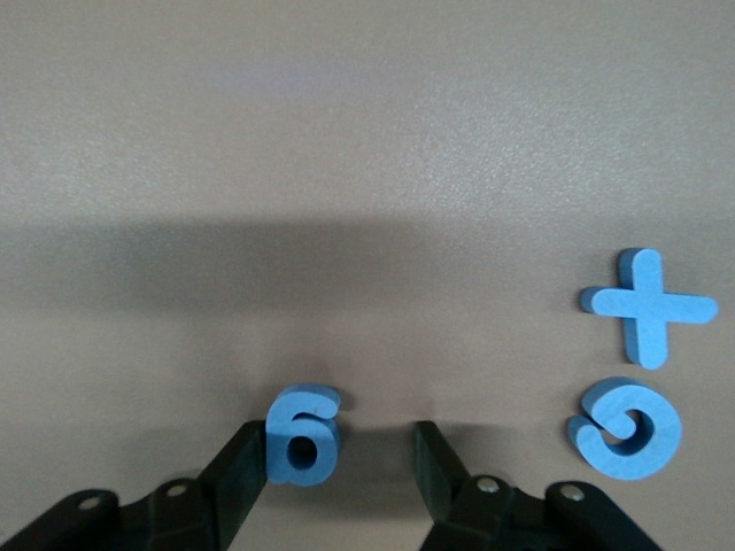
For a 0.011m opening, is the small blue toy letter at [302, 433] narrow enough?
Answer: No.
How long is the small blue toy letter at [302, 433] in reality?
Answer: 0.032m.
How far into the scene is the blue cross at [647, 309], counting from the camera?
Answer: 0.134m.
How far does the camera sit from the small blue toy letter at [302, 433]?
Answer: 0.138m.
